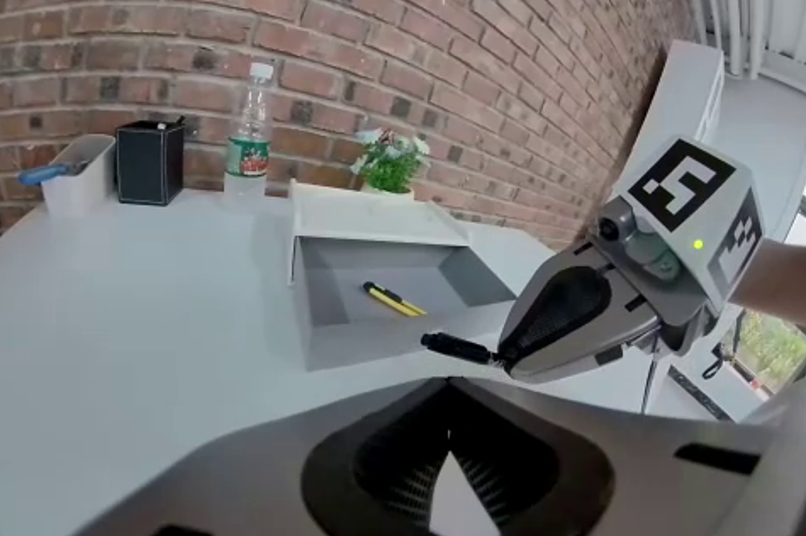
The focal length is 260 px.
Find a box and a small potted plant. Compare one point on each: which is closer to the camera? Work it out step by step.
Box: at (347, 324), depth ~ 17.5 cm
Small potted plant: at (392, 156), depth ~ 43.7 cm
Compare the depths: 17.5 < 43.7
Answer: box
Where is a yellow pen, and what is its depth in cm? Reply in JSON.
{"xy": [389, 297], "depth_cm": 28.7}
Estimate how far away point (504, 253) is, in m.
0.61
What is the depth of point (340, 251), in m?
0.29
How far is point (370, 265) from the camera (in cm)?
33.1
